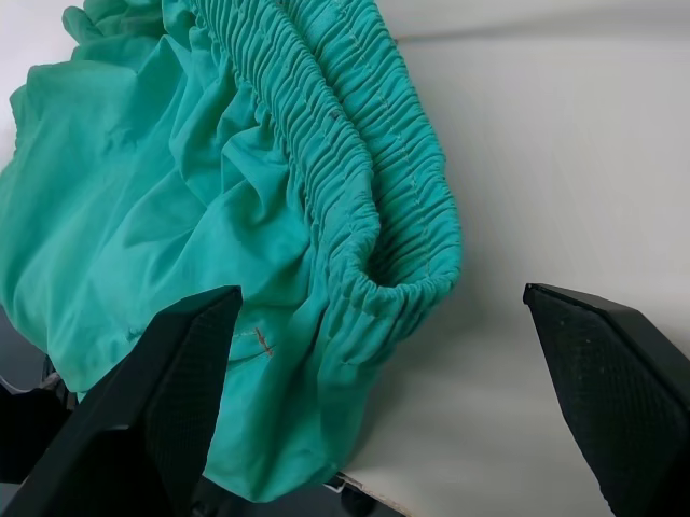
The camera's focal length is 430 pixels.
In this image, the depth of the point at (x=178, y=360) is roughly 6.6 cm.
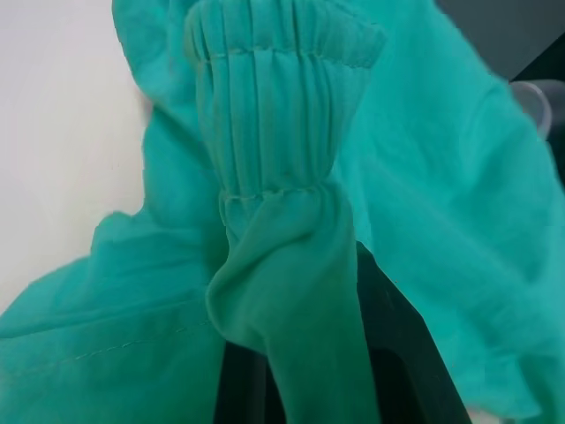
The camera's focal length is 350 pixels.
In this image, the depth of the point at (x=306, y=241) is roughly 6.3 cm.
